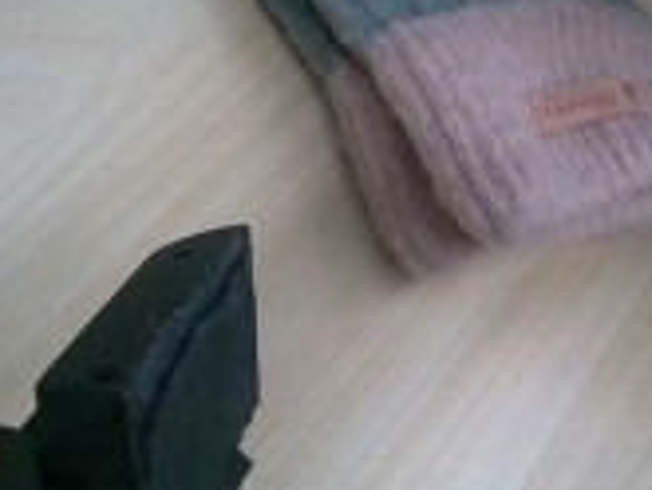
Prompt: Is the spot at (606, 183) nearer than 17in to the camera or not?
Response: yes

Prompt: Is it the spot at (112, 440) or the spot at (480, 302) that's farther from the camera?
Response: That's the spot at (480, 302).

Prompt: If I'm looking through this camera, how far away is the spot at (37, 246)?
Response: Looks like 6.5in.

